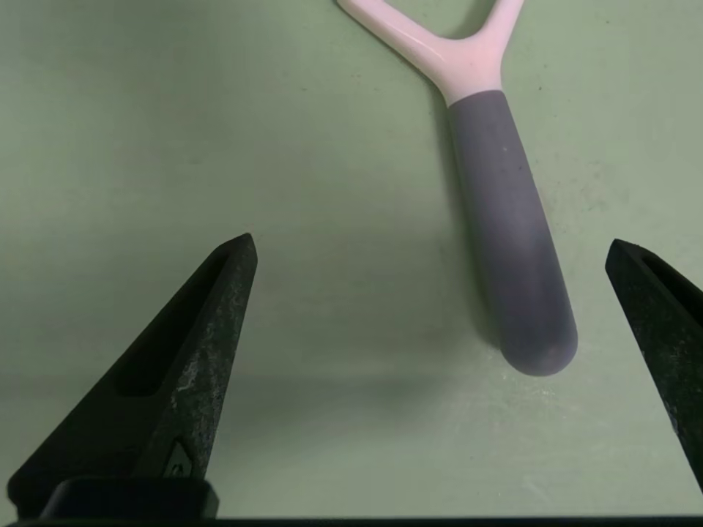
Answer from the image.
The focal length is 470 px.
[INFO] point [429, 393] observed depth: 15 cm
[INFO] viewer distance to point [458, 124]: 13 cm
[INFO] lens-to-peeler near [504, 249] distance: 13 cm
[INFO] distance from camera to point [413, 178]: 15 cm
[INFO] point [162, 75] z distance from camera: 15 cm
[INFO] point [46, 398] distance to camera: 15 cm
